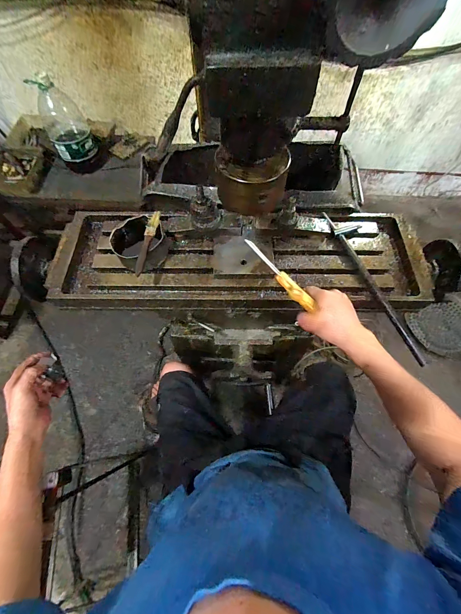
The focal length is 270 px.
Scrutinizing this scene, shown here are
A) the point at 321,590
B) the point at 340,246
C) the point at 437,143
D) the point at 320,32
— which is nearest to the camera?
the point at 321,590

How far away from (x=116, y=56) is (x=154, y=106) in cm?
24.2

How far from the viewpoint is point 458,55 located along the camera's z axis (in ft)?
3.853

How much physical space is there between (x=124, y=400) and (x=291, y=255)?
45.69 inches

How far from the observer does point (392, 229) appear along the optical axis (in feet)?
2.159

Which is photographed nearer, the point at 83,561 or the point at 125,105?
the point at 83,561

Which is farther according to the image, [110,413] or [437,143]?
[437,143]

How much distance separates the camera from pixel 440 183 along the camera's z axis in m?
1.712

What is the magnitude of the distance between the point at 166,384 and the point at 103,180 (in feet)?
3.420

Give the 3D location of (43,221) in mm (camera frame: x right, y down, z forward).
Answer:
(-1027, -473, 1492)

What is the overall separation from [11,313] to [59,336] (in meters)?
0.257

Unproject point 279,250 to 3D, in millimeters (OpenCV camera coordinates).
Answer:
(112, -128, 608)

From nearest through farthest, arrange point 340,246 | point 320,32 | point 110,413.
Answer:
point 320,32 < point 340,246 < point 110,413

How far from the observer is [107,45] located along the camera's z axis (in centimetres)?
125.2

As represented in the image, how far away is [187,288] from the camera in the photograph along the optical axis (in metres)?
0.575

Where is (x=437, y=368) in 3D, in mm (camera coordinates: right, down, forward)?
(1104, 328, 1430)

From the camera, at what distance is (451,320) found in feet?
4.818

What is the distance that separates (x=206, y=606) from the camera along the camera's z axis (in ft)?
0.643

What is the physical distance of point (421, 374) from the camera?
140.8 cm

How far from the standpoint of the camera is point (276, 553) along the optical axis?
0.227 meters

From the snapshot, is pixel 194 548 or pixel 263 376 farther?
pixel 263 376

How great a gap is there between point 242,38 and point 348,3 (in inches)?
3.80

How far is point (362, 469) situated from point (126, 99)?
2.155m
